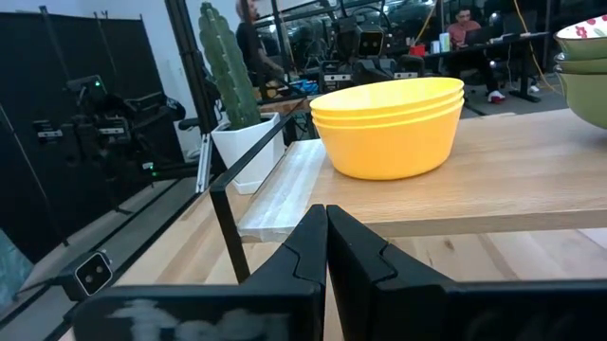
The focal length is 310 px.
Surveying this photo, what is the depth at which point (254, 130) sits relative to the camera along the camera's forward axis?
584 mm

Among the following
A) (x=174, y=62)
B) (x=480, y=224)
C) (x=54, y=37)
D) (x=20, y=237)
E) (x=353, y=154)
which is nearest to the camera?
(x=480, y=224)

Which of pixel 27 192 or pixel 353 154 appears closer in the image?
pixel 353 154

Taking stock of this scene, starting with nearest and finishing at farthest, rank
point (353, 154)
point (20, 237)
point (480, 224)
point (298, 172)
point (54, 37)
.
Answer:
1. point (480, 224)
2. point (353, 154)
3. point (298, 172)
4. point (20, 237)
5. point (54, 37)

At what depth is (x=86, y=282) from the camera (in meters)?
0.39

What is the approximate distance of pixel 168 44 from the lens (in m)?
3.46

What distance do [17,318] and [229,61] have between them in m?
2.18

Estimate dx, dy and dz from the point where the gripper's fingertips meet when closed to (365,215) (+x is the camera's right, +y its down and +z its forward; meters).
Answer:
(0.029, 0.010, 0.084)

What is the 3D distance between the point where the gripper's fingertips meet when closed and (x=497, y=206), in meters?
0.12

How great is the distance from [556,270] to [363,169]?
25.2cm

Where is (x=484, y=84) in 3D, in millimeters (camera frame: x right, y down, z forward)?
(2322, -1078, 3909)

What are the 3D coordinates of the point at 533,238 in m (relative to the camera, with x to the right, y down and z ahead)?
(0.271, 0.081, 0.358)

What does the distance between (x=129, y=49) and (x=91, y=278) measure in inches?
135.18

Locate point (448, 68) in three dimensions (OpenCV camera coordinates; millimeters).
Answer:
(1814, -1250, 3814)

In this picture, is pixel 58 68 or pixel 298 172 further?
pixel 58 68

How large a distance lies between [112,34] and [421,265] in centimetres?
370.6

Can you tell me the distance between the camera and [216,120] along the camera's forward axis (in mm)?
763

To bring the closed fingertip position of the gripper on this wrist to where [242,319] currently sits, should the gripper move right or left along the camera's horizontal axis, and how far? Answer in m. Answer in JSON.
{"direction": "left", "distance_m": 0.017}

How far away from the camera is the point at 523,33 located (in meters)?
3.52

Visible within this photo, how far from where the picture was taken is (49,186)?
236.5cm

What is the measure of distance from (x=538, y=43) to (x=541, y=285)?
4.78 meters

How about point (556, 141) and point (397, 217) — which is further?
point (556, 141)

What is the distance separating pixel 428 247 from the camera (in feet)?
1.22

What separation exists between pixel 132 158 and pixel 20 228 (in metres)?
2.08

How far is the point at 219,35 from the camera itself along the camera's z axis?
1.839 ft

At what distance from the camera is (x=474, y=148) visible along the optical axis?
0.852ft

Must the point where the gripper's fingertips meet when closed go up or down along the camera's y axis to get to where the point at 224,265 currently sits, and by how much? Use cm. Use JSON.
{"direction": "down", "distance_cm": 11.4}
